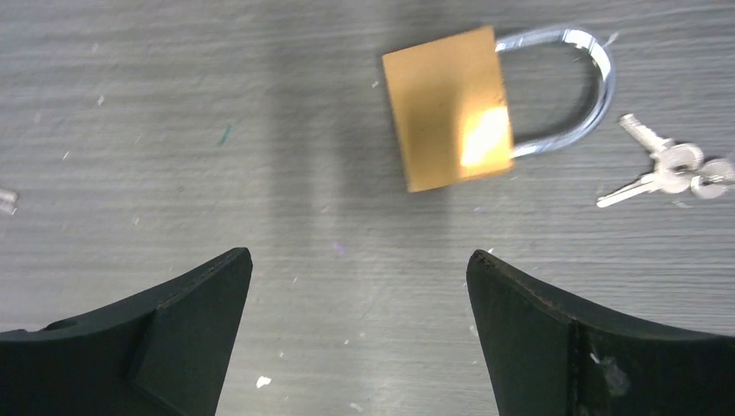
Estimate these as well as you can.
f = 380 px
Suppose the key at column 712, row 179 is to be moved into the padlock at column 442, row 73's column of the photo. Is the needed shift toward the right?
no
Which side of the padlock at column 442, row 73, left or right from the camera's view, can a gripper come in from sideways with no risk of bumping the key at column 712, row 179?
left
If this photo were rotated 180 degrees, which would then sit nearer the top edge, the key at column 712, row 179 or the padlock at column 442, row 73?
the key
